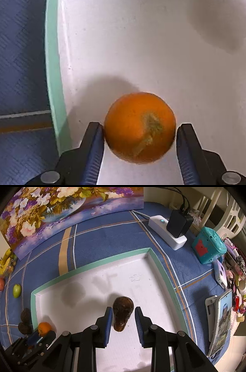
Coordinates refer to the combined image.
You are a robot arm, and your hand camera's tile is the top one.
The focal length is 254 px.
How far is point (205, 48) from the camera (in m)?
0.160
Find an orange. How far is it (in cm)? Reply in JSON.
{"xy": [139, 126], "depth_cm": 10.0}
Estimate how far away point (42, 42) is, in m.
0.147
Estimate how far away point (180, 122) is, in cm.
14.4
